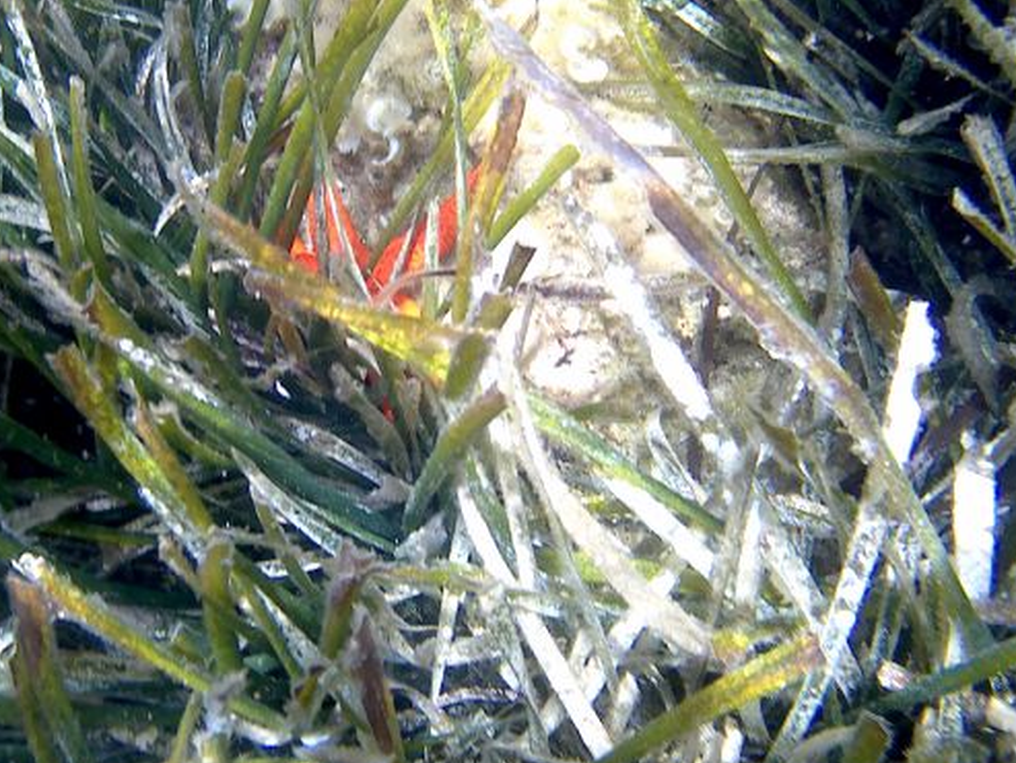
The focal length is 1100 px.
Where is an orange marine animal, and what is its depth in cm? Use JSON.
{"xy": [392, 252], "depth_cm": 36.8}
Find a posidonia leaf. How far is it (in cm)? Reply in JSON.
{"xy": [341, 308], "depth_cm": 24.9}
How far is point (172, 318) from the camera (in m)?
0.332
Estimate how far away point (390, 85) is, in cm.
39.0
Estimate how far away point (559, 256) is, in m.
0.362
